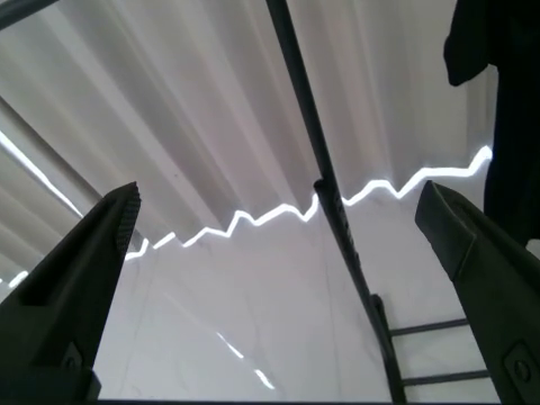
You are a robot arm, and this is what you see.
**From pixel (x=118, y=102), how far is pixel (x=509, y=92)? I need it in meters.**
about 1.04 metres

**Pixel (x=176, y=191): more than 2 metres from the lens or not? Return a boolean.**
false

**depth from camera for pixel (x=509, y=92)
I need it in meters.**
about 0.62 metres

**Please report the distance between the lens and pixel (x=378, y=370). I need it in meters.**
about 1.09 metres

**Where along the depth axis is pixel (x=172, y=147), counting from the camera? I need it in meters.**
about 1.29 metres

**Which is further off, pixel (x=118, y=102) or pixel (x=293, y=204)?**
pixel (x=293, y=204)

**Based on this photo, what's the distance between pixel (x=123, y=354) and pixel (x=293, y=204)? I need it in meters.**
about 0.90 metres

